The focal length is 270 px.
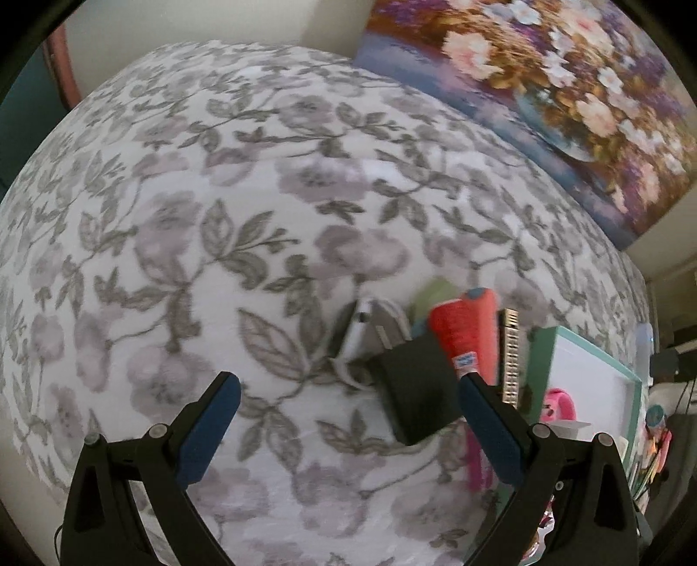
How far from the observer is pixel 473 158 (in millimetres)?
260

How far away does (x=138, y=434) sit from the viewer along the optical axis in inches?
4.91

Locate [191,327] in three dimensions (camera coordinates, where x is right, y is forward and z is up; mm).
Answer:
(-103, 156, -19)

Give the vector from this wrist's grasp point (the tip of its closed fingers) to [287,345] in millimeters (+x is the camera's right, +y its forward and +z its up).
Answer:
(-38, 36, 5)

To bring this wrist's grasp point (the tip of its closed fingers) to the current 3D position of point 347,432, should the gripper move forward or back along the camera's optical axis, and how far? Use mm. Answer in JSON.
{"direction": "forward", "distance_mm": 26}

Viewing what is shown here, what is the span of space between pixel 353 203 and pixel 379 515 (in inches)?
9.37

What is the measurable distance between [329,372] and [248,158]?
7.51 inches

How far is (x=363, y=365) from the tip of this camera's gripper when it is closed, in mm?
23

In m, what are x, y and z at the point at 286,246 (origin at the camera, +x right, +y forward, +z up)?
(-0.043, 0.185, 0.037)

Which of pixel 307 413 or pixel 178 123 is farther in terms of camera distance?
pixel 178 123

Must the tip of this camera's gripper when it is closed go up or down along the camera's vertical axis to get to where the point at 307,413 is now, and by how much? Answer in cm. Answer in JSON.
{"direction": "down", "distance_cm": 3.7}

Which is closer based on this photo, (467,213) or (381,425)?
(381,425)

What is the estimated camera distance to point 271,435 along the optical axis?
0.483 feet

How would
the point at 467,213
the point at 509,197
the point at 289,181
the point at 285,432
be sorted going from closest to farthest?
the point at 285,432
the point at 289,181
the point at 467,213
the point at 509,197

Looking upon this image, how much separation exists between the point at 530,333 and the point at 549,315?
41 millimetres

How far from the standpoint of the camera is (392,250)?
0.20 m

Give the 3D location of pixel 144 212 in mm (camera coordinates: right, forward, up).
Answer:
(-172, 170, 73)

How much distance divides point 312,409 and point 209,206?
0.17m

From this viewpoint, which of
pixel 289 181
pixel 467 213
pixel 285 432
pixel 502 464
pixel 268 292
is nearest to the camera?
pixel 502 464

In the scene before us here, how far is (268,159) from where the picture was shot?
20.4cm

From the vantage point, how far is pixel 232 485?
0.428 feet

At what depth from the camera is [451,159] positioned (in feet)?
0.82

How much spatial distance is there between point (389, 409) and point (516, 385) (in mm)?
115

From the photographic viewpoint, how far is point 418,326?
0.17 metres

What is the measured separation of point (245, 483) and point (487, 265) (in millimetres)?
255

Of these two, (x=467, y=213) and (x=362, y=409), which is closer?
(x=362, y=409)

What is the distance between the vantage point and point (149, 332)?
0.15 m
